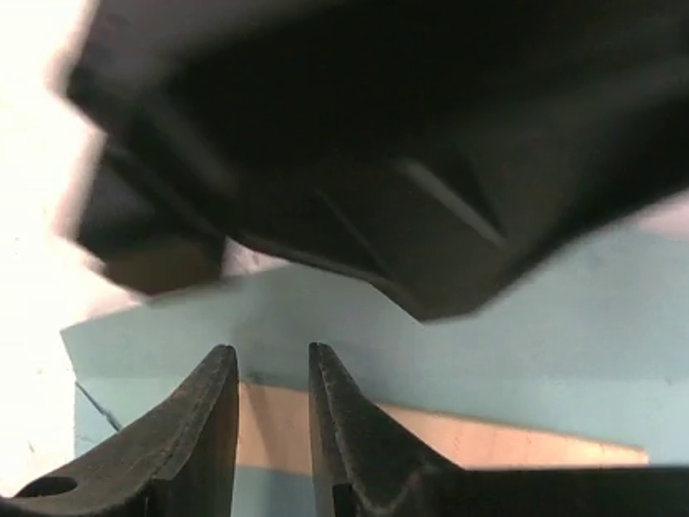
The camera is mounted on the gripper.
The distance from the letter strip at (493, 443) to pixel (676, 300) is 53 millimetres.
The distance from pixel (241, 452) to the envelope at (508, 321) is 74 millimetres.
The distance from pixel (386, 328) to pixel (620, 359) is 54 millimetres.
The distance from pixel (5, 349) to pixel (400, 208) is 133 millimetres.
The envelope at (508, 321) is at a depth of 158 millimetres.
Measured from the camera, the letter strip at (493, 443) is 156 millimetres away.
From where the picture was taken, pixel (386, 328) is about 161 millimetres away.
The estimated depth of pixel (532, 356) from the camera is 157 millimetres.
